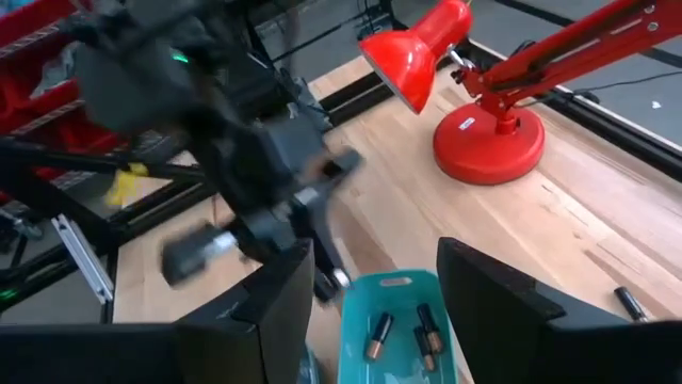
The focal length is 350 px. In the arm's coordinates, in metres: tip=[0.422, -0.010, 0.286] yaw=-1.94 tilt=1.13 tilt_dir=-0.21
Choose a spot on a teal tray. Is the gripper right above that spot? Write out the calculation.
Teal tray: pixel (391, 292)
Going straight down, the gripper lands: below the picture
Offset right in the picture ≈ -0.047 m
Offset up in the picture ≈ 0.115 m
Picture right, in the arm's axes = (cos(yaw), sin(yaw)) = (cos(-1.94), sin(-1.94)) = (-0.361, -0.933)
Picture up, in the arm's axes = (-sin(yaw), cos(yaw)) = (0.933, -0.361)
Move = offset right × picture right + offset up × picture up = -0.047 × (-0.361, -0.933) + 0.115 × (0.933, -0.361) = (0.124, 0.002) m
Goal = tip + move = (0.422, -0.010) + (0.124, 0.002) = (0.546, -0.008) m
Length of the move = √(0.124² + 0.002²) = 0.124 m
Lined up (within 0.02 m)? 0.124 ≥ 0.02, so no
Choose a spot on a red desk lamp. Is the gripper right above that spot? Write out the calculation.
Red desk lamp: pixel (488, 138)
Going straight down, the gripper lands: below the picture
Offset right in the picture ≈ 0.108 m
Offset up in the picture ≈ 0.315 m
Picture right, in the arm's axes = (cos(yaw), sin(yaw)) = (cos(-1.94), sin(-1.94)) = (-0.361, -0.933)
Picture up, in the arm's axes = (-sin(yaw), cos(yaw)) = (0.933, -0.361)
Move = offset right × picture right + offset up × picture up = 0.108 × (-0.361, -0.933) + 0.315 × (0.933, -0.361) = (0.255, -0.214) m
Goal = tip + move = (0.422, -0.010) + (0.255, -0.214) = (0.677, -0.224) m
Length of the move = √(0.255² + (-0.214)²) = 0.333 m
Lined up (within 0.02 m)? 0.333 ≥ 0.02, so no
